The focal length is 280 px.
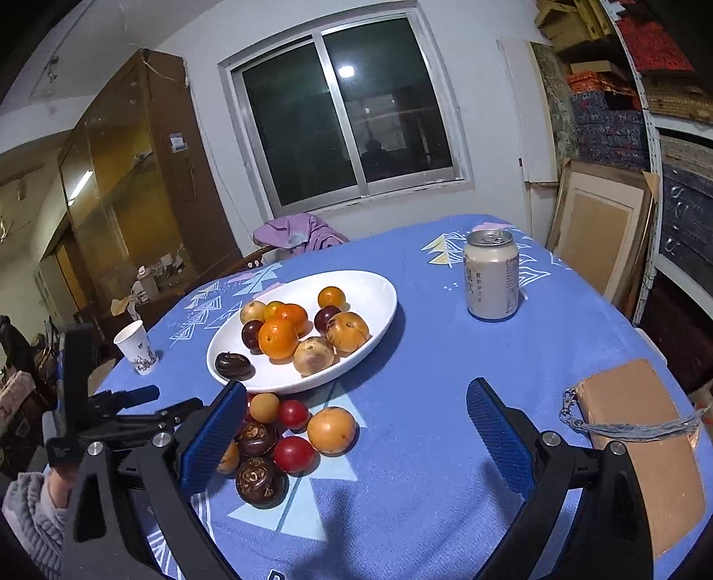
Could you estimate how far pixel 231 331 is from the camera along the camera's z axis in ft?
1.24

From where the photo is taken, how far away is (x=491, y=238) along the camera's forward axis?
262mm

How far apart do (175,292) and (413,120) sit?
4.886 feet

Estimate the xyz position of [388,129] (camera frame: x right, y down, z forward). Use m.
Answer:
(0.160, -0.938, 1.255)

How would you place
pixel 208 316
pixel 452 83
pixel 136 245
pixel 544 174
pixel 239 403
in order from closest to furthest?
pixel 239 403
pixel 208 316
pixel 452 83
pixel 544 174
pixel 136 245

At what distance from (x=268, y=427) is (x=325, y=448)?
0.06 m

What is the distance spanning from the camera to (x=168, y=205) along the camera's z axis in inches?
39.99

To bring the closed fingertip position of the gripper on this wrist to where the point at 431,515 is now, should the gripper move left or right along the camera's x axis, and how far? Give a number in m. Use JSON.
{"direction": "right", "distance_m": 0.045}

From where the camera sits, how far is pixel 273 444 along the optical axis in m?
0.20

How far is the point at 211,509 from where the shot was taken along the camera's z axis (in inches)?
6.32

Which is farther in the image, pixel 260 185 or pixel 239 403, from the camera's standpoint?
pixel 260 185

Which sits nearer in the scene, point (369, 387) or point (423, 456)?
point (423, 456)

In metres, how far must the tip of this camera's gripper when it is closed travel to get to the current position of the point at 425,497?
0.10

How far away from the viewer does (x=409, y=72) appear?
3.472ft

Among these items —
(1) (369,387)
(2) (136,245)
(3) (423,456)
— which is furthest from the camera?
(2) (136,245)

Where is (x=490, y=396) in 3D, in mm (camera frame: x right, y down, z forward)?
(50, 34, 91)

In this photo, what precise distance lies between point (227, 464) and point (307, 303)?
0.929 ft

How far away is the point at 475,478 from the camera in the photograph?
0.15 metres

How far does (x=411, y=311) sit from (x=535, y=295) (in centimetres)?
16.4

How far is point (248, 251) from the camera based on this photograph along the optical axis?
1.55m

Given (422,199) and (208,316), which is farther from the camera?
(422,199)

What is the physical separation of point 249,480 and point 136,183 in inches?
62.69

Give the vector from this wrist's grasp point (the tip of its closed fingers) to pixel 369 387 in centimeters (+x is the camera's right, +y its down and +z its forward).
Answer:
(1.0, 4.2, 12.6)

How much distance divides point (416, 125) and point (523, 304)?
4.419ft

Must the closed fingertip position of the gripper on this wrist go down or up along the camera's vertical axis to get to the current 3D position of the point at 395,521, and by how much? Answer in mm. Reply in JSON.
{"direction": "down", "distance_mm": 104}

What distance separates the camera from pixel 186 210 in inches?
43.75

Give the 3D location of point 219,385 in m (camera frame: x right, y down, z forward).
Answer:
(-0.180, 0.104, 0.311)
